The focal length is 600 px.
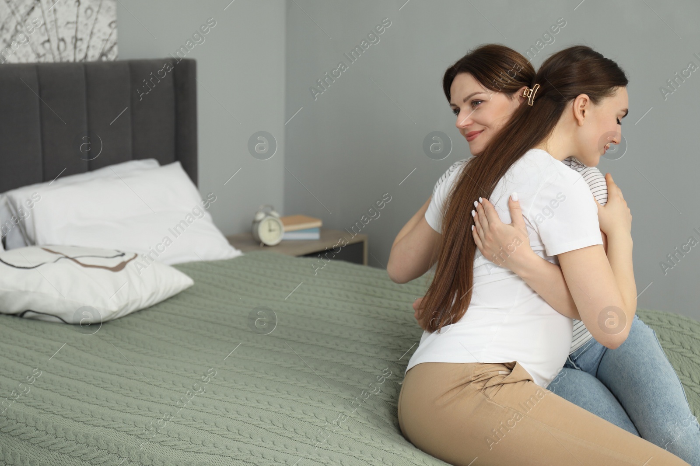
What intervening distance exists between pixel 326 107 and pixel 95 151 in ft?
4.53

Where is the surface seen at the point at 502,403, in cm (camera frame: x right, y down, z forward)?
(24, 27, 95)

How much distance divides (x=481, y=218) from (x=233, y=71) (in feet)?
7.73

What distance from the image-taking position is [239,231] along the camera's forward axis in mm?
3332

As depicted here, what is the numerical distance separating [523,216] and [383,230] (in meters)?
2.22

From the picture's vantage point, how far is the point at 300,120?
347cm

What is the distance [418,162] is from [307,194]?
0.77m

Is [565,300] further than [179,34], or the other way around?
[179,34]

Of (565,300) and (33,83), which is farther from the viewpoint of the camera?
(33,83)

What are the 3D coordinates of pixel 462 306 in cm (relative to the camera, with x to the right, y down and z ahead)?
(20, 13, 109)

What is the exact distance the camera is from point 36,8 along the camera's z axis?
2146 millimetres

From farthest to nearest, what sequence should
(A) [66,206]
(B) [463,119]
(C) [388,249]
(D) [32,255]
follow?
(C) [388,249]
(A) [66,206]
(D) [32,255]
(B) [463,119]

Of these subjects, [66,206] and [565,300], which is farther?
[66,206]

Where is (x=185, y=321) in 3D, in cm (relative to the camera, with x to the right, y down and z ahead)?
(-47, 25, 172)

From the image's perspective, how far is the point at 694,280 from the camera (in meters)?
2.42

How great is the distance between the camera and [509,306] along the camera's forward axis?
1062 mm

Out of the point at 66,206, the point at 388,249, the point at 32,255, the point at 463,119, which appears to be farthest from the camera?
the point at 388,249

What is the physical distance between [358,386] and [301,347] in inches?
10.8

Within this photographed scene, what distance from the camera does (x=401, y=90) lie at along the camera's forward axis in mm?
3078

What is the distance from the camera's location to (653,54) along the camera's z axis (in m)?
2.40

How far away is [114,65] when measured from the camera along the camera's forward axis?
240 centimetres

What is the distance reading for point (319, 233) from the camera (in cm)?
307

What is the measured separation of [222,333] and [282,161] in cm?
209
